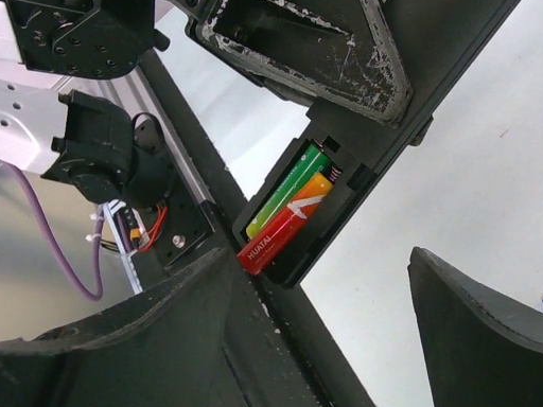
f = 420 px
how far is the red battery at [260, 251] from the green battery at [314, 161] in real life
3.8 centimeters.
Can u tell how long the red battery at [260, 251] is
4.4 centimeters.
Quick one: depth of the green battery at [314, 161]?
15.2 centimeters.
